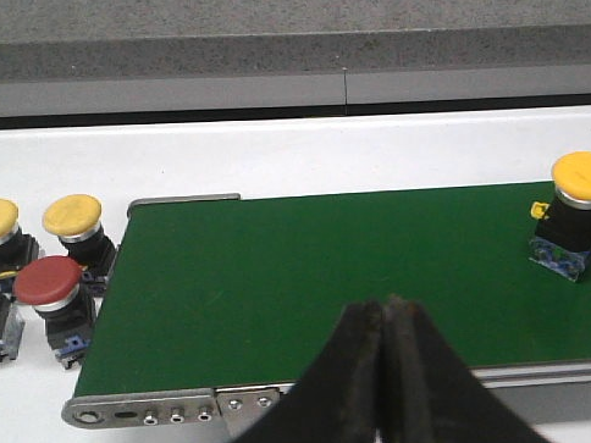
* **the red button at [47, 280]_width:** 0.037 metres
* **spatial distance the green conveyor belt at [228, 292] to the yellow button at [584, 176]:** 0.222 metres
